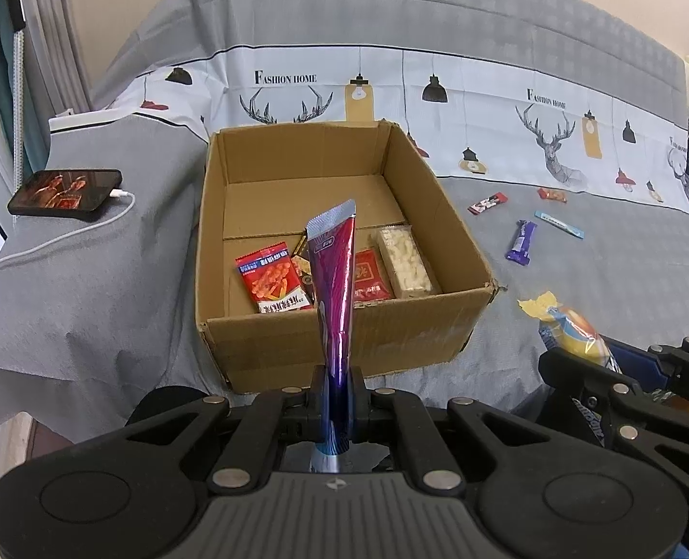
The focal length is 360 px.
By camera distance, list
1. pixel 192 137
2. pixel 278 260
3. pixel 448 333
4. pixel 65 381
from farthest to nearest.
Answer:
pixel 192 137 → pixel 278 260 → pixel 448 333 → pixel 65 381

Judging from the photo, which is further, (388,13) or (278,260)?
(388,13)

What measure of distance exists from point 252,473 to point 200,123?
1.850ft

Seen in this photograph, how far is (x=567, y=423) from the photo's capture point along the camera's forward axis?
124 millimetres

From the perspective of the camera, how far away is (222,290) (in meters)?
0.403

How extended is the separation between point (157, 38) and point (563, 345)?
2.779ft

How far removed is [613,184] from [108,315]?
103.1 centimetres

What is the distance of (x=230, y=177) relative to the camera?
21.07 inches

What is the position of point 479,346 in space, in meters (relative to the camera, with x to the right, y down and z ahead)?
(0.169, 0.083, 0.421)

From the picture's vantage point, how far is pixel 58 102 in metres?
0.571

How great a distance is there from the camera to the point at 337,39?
613mm

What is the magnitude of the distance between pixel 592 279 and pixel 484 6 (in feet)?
2.059

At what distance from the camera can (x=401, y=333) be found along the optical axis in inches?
13.32

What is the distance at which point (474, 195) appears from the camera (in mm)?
618

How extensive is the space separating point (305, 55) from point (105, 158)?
0.447 metres

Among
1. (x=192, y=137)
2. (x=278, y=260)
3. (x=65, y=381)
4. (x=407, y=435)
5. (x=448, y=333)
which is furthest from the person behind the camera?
(x=192, y=137)

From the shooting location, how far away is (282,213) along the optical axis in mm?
509

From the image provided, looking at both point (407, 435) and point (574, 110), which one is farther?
point (574, 110)

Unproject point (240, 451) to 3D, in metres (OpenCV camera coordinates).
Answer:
(-0.022, 0.036, 0.067)

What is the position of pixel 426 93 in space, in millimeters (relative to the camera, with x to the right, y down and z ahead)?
(175, -395, 673)

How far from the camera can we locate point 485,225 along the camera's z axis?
56.6cm

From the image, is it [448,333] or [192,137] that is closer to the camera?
[448,333]

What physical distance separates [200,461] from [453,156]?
724 millimetres
